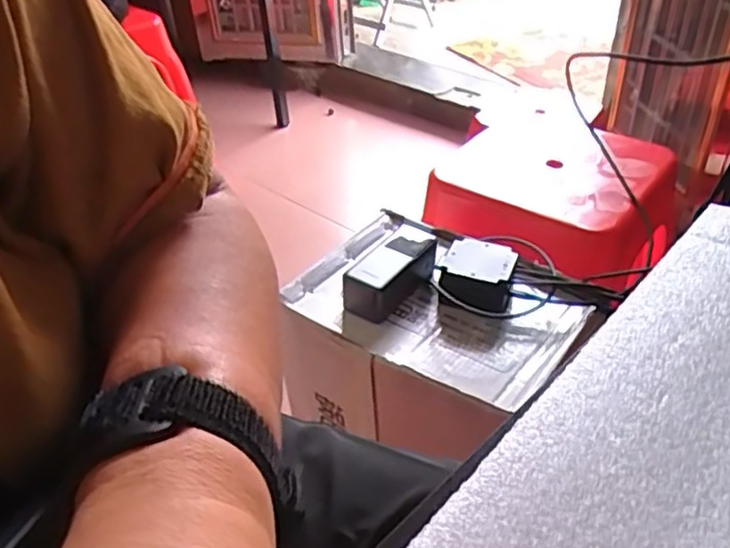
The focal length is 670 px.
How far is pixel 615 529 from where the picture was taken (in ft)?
0.69

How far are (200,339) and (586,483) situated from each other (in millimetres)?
137

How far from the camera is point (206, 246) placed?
10.25 inches

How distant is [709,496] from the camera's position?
219 mm

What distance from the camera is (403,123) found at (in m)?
2.06

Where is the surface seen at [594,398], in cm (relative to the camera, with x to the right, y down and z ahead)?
(8.8, 4.7, 25.3)

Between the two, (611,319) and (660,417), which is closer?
(660,417)

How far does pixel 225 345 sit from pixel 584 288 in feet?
1.93

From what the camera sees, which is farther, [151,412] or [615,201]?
[615,201]

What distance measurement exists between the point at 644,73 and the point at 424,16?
1324 millimetres

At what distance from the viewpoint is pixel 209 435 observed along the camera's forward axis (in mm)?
166

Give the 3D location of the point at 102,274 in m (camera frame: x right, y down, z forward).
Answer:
(-0.096, 0.000, 0.250)

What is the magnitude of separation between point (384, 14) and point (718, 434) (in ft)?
8.97

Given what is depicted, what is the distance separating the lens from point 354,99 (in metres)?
2.14

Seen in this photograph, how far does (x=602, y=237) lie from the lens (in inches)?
32.75

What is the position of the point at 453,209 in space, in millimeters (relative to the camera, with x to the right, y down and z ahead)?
(126, -92, 952)

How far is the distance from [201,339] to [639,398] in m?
0.16

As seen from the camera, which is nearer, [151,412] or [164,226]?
[151,412]

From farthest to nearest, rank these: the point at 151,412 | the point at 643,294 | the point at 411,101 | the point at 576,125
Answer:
the point at 411,101 > the point at 576,125 > the point at 643,294 > the point at 151,412

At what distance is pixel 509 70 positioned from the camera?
2235mm

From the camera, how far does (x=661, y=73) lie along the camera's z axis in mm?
1475

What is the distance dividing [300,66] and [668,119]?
122.4cm

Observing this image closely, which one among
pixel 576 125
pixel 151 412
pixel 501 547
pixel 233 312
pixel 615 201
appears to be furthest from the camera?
pixel 576 125
